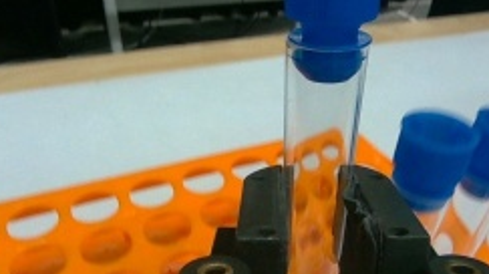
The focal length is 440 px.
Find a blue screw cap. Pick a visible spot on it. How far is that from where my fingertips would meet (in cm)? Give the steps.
Where the fingertips would meet: at (309, 218), depth ≈ 11.4 cm
Blue screw cap: at (435, 144), depth ≈ 8.9 cm
Ahead = object depth - fingertip depth = 8.9 - 11.4 = -2.5 cm
Right of the fingertips ≈ 2.4 cm
Down from the fingertips ≈ -1.7 cm
Total distance = √(ahead² + right² + down²) = √((-2.5)² + 2.4² + (-1.7)²) = 3.9 cm
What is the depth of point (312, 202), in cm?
7.7
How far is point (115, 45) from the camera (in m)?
1.596
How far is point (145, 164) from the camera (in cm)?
27.3
